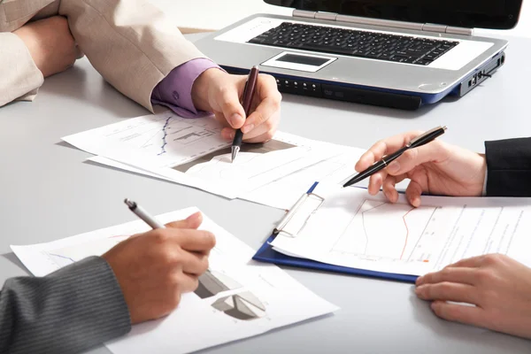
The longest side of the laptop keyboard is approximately 29 cm.
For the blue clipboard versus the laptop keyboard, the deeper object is the laptop keyboard.
